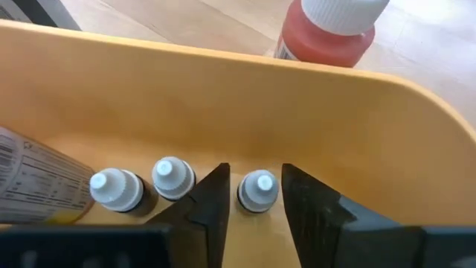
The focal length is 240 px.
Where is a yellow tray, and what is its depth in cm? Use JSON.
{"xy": [128, 101], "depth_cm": 10.8}
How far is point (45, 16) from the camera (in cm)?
12.0
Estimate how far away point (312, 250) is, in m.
0.079
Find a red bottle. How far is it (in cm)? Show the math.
Location: (328, 32)
Endpoints: (281, 33), (374, 33)
Apparent size = 374 - 281 = 93 px
Physical size ≈ 3.4 cm
Depth = focal length × physical size / apparent size = 240 × 3.4 / 93 = 8.8 cm
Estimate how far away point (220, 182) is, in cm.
8.0
